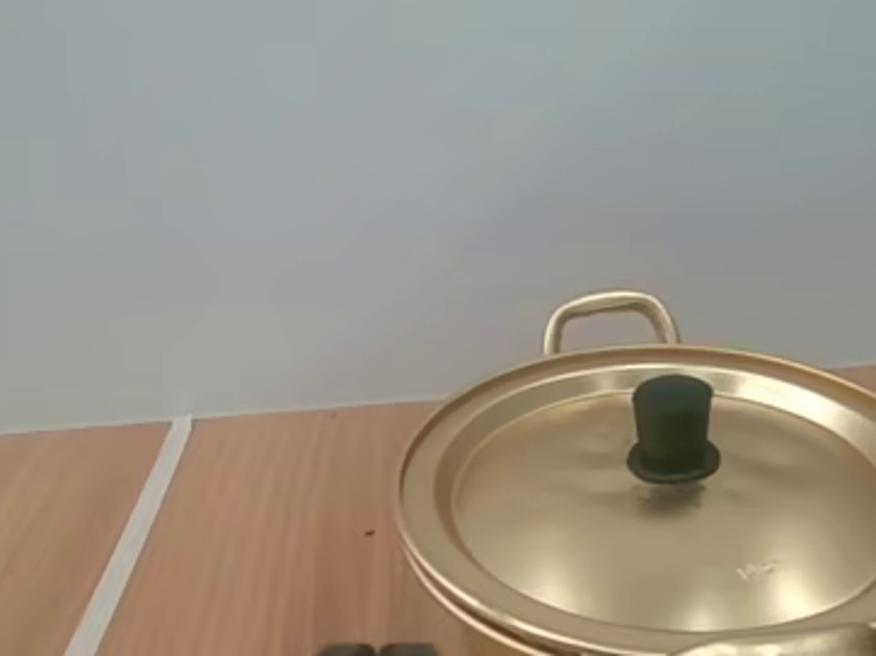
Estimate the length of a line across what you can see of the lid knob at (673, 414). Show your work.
Real size ≈ 3.1 cm
Endpoints: (673, 376), (673, 482)
Size in the image = 482 - 376 = 106 px
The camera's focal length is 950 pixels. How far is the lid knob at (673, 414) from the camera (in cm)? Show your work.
Depth = focal length × real size / size in the image = 950 × 3.1 / 106 = 27.8 cm
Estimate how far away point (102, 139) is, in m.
0.424
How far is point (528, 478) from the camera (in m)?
0.294
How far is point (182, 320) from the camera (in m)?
0.473
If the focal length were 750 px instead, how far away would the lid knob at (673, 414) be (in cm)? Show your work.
Depth = focal length × real size / size in the image = 750 × 3.1 / 106 = 21.9 cm
